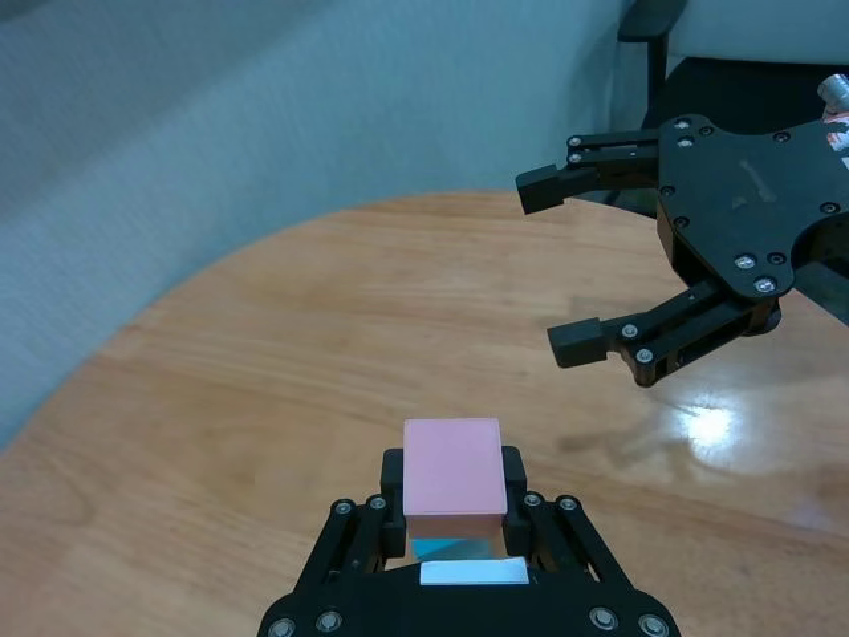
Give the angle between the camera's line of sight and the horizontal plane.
49 deg.
